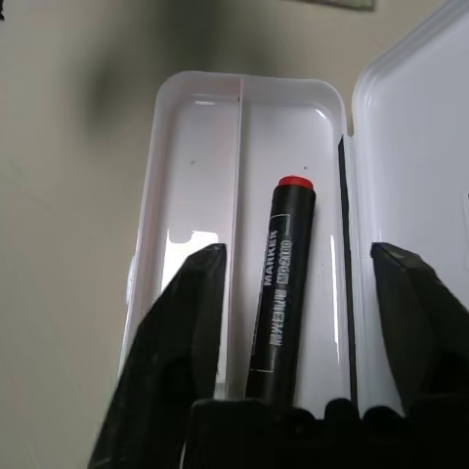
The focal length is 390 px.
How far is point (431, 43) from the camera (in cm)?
15.0
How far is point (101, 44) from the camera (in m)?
0.19
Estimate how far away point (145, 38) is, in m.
0.19
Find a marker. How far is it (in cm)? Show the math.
Position in the image: (271, 383)
Edge pixels: (262, 288), (303, 293)
Size in pixels = √((303 − 262)² + (293 − 288)²) = 41 px
Real size ≈ 1.5 cm
Depth = focal length × real size ÷ size in pixels = 390 × 1.5 ÷ 41 = 14.3 cm
